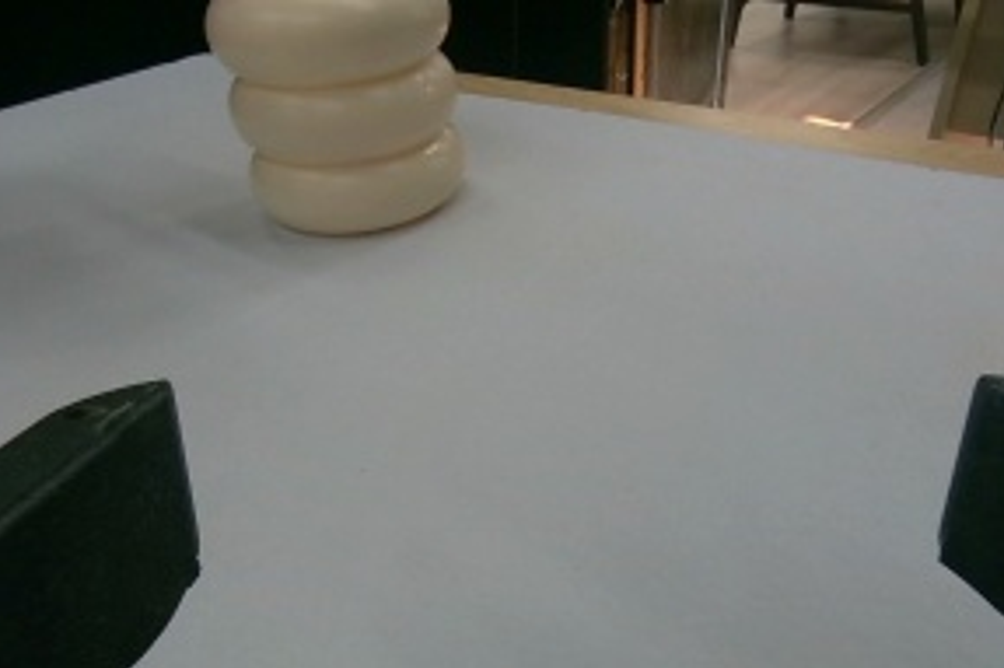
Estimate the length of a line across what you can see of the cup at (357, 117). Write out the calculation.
Real size ≈ 9.5 cm
Endpoints: (232, 117), (453, 117)
Size in pixels = 453 - 232 = 221 px
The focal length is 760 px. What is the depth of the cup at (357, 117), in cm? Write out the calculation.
Depth = focal length × real size / size in pixels = 760 × 9.5 / 221 = 32.7 cm
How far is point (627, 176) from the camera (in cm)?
38.3
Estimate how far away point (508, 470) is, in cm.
21.6
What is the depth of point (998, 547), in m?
0.08
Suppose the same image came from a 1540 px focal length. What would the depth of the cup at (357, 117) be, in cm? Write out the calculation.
Depth = focal length × real size / size in pixels = 1540 × 9.5 / 221 = 66.2 cm
